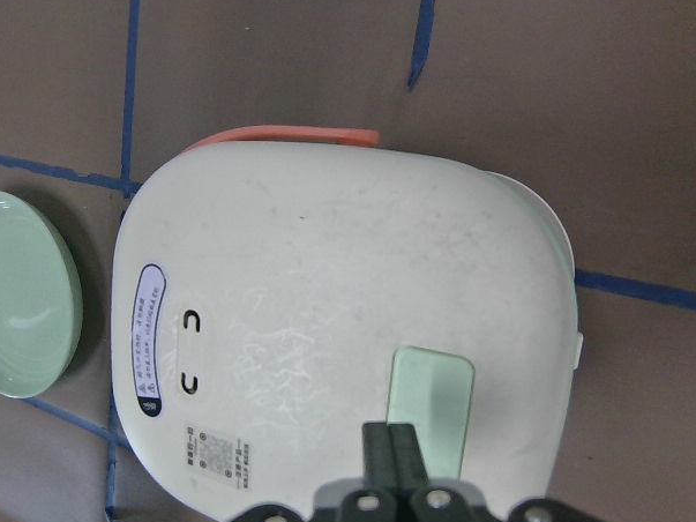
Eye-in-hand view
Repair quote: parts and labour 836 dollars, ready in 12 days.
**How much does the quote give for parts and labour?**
836 dollars

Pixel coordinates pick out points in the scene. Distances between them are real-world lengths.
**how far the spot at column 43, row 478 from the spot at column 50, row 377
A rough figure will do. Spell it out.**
One hundred thirty-six millimetres

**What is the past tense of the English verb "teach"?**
Taught

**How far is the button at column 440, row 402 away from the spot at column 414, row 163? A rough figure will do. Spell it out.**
Seventy-eight millimetres

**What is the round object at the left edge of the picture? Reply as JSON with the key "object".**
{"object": "plate"}

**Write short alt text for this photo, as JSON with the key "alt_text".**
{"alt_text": "A white appliance with a rounded lid, seen from above on a brown surface marked with blue tape"}

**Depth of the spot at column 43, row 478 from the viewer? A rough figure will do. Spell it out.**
Five hundred sixty-two millimetres

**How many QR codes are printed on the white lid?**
There is one QR code on the lid.

